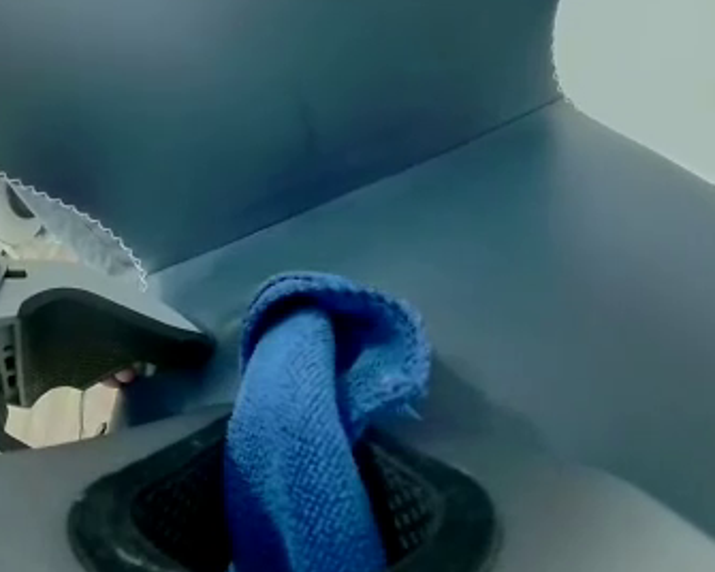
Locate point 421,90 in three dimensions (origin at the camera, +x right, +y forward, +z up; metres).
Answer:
(0.046, 0.189, 0.125)

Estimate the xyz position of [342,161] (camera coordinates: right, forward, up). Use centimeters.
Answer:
(-0.8, 20.8, 8.4)

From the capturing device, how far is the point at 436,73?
184mm

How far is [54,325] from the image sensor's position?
112 millimetres

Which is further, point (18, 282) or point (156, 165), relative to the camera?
point (156, 165)

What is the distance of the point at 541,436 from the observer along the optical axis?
9.9 centimetres

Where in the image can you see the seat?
[628,316]

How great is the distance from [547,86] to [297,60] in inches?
7.43

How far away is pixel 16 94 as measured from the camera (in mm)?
104

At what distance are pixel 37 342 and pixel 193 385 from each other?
0.264ft

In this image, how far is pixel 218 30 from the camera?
0.132 metres

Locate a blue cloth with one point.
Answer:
(316, 400)

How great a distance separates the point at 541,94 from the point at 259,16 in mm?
208

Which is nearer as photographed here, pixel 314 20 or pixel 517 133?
pixel 314 20

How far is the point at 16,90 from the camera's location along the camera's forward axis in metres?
0.102

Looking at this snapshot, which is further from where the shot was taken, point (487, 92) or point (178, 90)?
point (487, 92)

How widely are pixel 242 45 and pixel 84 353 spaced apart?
19.2cm

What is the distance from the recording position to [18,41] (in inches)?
3.41

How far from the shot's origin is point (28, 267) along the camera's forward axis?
109mm
